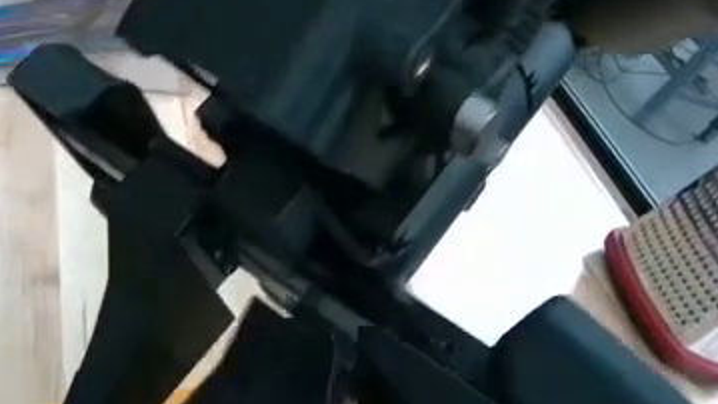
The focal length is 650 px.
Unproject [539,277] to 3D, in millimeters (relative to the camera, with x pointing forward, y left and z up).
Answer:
(546, -146, -62)

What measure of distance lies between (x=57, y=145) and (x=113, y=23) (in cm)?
14.3

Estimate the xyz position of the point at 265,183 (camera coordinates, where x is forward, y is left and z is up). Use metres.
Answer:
(0.129, 0.019, 0.004)

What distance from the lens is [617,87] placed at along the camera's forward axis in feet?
12.156

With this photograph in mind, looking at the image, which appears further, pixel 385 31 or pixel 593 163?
pixel 593 163

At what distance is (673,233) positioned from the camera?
56.4 cm

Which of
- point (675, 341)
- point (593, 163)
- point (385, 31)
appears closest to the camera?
point (385, 31)

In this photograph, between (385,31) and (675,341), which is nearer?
(385,31)

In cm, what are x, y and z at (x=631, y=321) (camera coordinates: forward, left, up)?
(56.7, -22.9, -10.2)

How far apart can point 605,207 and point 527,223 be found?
141 millimetres

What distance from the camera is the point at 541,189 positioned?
652 mm

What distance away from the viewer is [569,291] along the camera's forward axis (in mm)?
553

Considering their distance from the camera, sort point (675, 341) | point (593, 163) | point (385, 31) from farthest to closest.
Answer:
point (593, 163), point (675, 341), point (385, 31)

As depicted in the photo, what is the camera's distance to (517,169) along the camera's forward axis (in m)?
0.657

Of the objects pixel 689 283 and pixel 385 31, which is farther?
pixel 689 283

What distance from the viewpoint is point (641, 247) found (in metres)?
0.588

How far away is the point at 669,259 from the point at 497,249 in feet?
0.472

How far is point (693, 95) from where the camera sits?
3.727 metres

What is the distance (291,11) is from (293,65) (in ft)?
0.034

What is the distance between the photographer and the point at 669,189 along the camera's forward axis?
314.8 centimetres

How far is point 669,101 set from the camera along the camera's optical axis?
3.665 metres

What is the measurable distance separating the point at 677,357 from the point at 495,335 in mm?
176

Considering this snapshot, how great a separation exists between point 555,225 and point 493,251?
0.107m
